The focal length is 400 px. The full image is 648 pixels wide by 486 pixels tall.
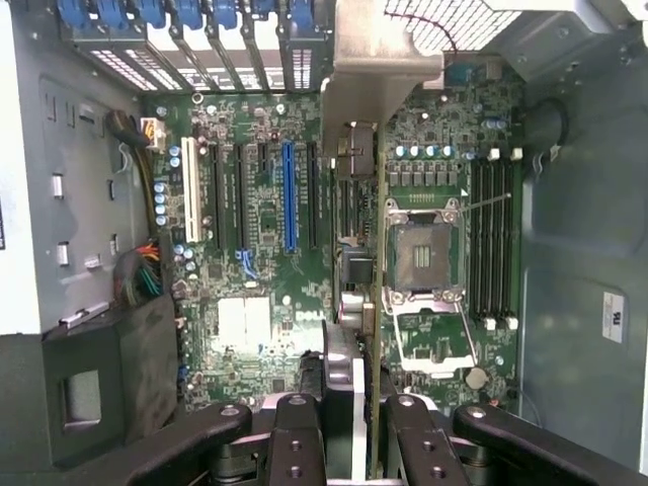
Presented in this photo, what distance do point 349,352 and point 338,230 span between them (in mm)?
222

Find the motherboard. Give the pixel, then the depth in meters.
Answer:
(254, 223), 0.344 meters

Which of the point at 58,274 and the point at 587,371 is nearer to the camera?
the point at 58,274

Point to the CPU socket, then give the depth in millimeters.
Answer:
(422, 254), 352 millimeters

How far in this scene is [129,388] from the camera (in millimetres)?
244

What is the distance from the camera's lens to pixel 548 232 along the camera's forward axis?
318 millimetres

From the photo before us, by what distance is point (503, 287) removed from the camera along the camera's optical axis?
0.358 metres

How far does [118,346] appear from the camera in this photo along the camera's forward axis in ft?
0.765

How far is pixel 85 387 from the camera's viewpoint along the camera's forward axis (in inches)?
8.75

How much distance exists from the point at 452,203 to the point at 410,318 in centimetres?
10.9

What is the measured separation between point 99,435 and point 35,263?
0.105 metres

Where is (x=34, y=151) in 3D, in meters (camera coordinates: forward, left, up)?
(0.203, 0.148, 0.050)

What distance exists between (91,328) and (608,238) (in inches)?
12.42

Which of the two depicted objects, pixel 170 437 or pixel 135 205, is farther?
pixel 135 205

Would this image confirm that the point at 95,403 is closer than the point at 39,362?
No

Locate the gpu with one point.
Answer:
(355, 269)

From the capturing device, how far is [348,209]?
0.345m

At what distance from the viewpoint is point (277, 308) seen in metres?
0.352

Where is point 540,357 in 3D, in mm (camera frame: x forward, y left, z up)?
(333, -183, -93)

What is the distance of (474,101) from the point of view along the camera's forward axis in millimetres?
344
